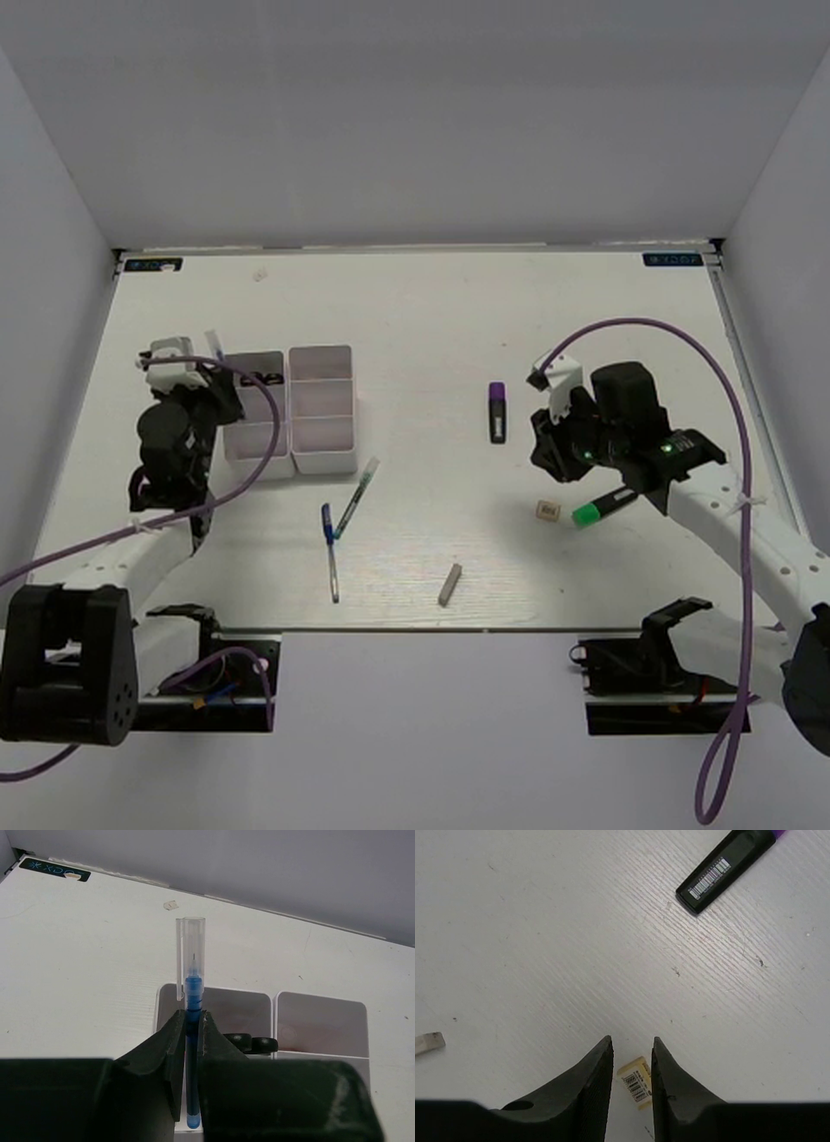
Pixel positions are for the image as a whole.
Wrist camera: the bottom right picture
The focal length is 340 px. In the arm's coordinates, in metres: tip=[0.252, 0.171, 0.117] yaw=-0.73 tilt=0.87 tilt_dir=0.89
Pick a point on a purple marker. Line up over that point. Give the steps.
Purple marker: at (741, 853)
Spot straight below the gripper: (647, 1026)
Error right in the image ≈ 0.066 m
Error up in the image ≈ 0.122 m
Image right, in the arm's axes = (cos(yaw), sin(yaw)) = (cos(-0.73), sin(-0.73)) = (0.745, -0.667)
Image up, in the arm's axes = (-sin(yaw), cos(yaw)) = (0.667, 0.745)
Move = error right × image right + error up × image up = 0.066 × (0.745, -0.667) + 0.122 × (0.667, 0.745) = (0.131, 0.047) m
Target = tip + move = (0.252, 0.171) + (0.131, 0.047) = (0.383, 0.218) m
Distance to move = √(0.131² + 0.047²) = 0.139 m
Lined up before moving (within 0.02 m)? 0.139 ≥ 0.02, so no
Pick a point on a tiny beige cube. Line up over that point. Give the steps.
Tiny beige cube: at (637, 1084)
Spot straight below the gripper: (647, 1026)
Error right in the image ≈ -0.006 m
Error up in the image ≈ -0.040 m
Image right, in the arm's axes = (cos(yaw), sin(yaw)) = (cos(-0.73), sin(-0.73)) = (0.745, -0.667)
Image up, in the arm's axes = (-sin(yaw), cos(yaw)) = (0.667, 0.745)
Move = error right × image right + error up × image up = -0.006 × (0.745, -0.667) + (-0.040) × (0.667, 0.745) = (-0.031, -0.026) m
Target = tip + move = (0.252, 0.171) + (-0.031, -0.026) = (0.221, 0.145) m
Distance to move = √((-0.031)² + (-0.026)²) = 0.040 m
Lined up before moving (within 0.02 m)? 0.040 ≥ 0.02, so no
